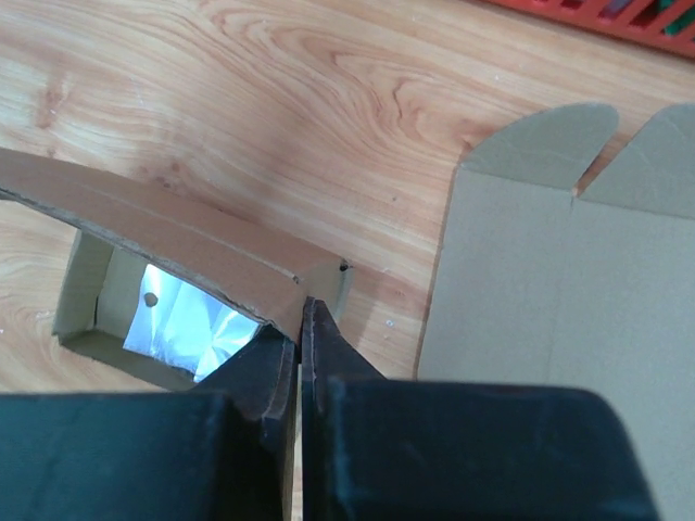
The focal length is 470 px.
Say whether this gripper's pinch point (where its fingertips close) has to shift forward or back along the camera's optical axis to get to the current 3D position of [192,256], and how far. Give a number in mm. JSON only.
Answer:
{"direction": "back", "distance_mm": 26}

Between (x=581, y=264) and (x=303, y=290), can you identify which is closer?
(x=303, y=290)

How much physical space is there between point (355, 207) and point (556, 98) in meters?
0.121

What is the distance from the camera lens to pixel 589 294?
240 millimetres

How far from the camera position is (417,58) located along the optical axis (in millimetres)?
262

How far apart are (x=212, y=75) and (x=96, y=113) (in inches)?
2.87

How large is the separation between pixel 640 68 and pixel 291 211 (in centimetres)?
19.7

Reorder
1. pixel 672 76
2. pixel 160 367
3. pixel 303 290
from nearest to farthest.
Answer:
pixel 303 290 < pixel 160 367 < pixel 672 76

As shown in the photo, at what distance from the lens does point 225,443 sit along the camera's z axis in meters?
0.037

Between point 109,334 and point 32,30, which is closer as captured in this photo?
point 109,334

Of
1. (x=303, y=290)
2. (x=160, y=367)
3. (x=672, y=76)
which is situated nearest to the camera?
(x=303, y=290)

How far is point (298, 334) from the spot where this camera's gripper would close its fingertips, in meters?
0.038

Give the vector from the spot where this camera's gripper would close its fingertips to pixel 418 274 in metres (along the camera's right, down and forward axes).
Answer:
(0.058, -0.010, 0.097)

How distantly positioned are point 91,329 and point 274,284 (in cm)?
17.1

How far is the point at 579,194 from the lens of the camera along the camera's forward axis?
0.246 metres

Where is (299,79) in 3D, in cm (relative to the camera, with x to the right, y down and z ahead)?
(-2.8, -10.2, 26.1)

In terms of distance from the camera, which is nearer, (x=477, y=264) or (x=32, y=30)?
(x=477, y=264)

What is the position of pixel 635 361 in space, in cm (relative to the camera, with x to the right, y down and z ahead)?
(13.6, 4.8, 23.5)

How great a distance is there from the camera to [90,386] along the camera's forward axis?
0.778ft

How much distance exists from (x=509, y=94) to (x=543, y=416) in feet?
0.835

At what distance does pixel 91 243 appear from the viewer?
0.232 meters

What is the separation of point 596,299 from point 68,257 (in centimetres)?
27.9

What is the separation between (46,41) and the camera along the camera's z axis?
0.876 feet

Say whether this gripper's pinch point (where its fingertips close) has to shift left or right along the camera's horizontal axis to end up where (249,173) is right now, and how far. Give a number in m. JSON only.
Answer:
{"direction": "left", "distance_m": 0.033}

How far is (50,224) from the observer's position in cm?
25.0

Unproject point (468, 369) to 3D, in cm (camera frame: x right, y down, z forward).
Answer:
(5.8, 5.3, 23.6)

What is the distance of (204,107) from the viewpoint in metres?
0.259
